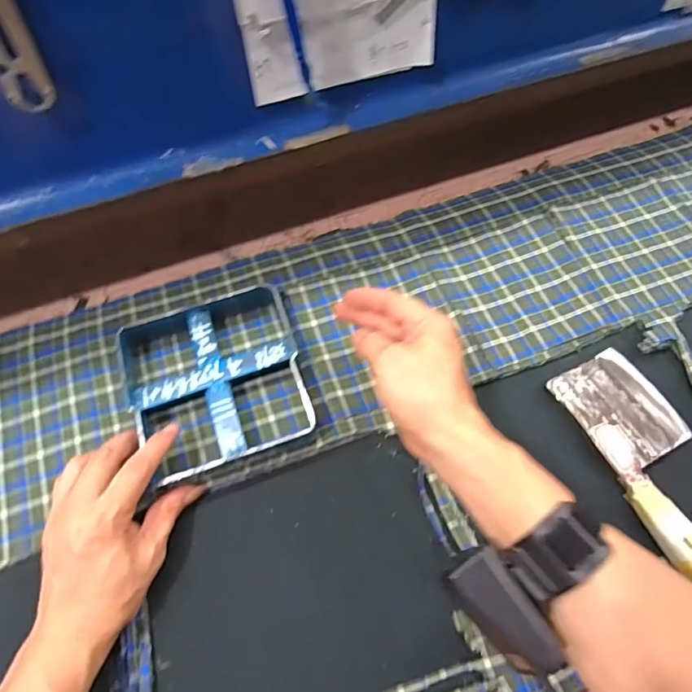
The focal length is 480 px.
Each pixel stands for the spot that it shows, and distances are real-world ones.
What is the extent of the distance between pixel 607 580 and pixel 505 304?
0.272 metres

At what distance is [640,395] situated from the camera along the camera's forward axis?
0.432 meters

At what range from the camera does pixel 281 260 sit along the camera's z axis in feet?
1.649

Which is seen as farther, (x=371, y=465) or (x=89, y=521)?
(x=371, y=465)

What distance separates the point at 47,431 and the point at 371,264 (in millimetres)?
335

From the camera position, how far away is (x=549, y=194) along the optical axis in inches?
21.20

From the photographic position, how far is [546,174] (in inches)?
22.05

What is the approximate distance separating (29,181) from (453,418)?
0.394 metres

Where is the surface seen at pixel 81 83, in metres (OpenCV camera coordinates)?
(-0.223, -0.221, 0.403)

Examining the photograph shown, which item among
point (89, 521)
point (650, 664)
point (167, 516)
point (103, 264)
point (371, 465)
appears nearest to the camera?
point (650, 664)

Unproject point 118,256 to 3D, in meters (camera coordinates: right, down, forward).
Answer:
(-0.300, -0.118, 0.631)

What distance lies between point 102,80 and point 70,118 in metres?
0.043

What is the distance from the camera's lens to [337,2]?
13.89 inches

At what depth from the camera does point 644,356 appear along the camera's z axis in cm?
45.1

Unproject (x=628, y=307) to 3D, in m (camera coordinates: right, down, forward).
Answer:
(0.277, -0.038, 0.470)

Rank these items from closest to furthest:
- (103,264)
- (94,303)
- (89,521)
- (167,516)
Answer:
(89,521), (167,516), (94,303), (103,264)

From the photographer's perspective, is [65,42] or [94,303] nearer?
[65,42]

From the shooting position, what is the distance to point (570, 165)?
0.574m

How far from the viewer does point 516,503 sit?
284mm

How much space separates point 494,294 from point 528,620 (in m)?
0.300

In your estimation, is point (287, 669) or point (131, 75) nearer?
point (287, 669)

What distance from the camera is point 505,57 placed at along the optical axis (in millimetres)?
441

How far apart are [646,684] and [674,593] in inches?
1.85
